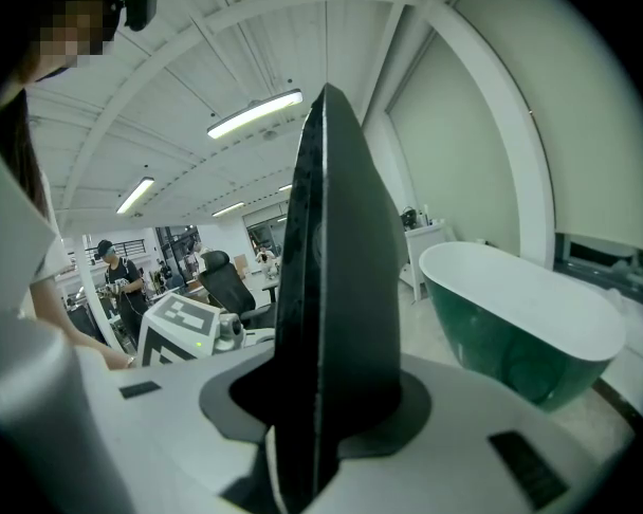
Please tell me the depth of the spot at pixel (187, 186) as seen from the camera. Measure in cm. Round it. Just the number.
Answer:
269
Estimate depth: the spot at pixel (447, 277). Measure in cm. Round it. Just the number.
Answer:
99
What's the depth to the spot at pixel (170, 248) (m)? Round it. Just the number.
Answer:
4.53
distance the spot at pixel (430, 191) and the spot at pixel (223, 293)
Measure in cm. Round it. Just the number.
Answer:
245
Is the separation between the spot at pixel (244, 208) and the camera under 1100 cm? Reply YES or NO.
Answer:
YES
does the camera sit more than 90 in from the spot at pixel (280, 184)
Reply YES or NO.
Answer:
YES
